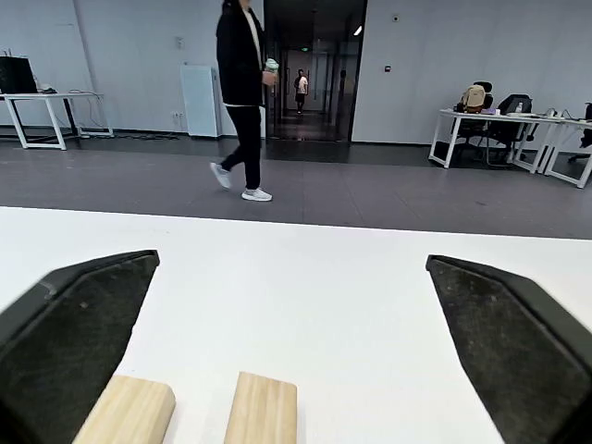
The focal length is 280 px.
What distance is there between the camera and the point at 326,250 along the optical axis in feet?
1.155

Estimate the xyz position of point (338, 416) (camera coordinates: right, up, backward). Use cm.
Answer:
(2.6, -10.8, -17.2)

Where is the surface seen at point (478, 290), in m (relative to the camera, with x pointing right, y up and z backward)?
(0.048, -0.013, -0.073)

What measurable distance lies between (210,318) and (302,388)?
0.098 m

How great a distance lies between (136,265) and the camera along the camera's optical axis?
0.087 meters

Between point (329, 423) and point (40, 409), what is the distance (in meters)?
0.157

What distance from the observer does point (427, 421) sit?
17.1 cm

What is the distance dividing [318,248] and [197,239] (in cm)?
15.5

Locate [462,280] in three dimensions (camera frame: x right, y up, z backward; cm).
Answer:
(4.7, -1.2, -7.9)

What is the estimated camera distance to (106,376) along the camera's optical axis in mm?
73

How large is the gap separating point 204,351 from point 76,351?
0.160 meters

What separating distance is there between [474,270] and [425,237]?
0.354m

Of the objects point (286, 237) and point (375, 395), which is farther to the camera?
point (286, 237)

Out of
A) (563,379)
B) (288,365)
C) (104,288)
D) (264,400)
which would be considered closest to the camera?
(563,379)

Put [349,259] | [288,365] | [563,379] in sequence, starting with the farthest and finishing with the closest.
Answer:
[349,259] → [288,365] → [563,379]

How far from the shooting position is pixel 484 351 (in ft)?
0.233

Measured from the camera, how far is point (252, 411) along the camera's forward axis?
6.11 inches

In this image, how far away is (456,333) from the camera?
8.2cm

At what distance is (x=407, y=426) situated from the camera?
168mm

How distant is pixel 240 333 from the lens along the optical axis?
0.227 meters

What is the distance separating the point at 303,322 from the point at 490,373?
0.181 meters

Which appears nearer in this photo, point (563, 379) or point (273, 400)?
point (563, 379)
